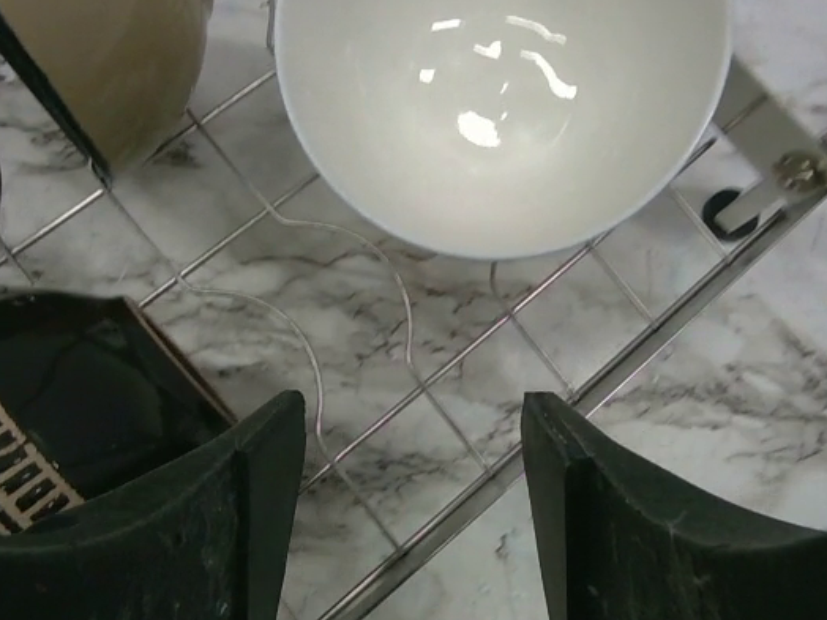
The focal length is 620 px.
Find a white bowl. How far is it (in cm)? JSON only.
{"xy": [497, 97], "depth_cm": 18.6}
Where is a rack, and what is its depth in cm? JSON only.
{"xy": [799, 169], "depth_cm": 20.1}
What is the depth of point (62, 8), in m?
0.140
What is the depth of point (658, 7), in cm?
16.5
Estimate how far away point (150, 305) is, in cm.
24.9
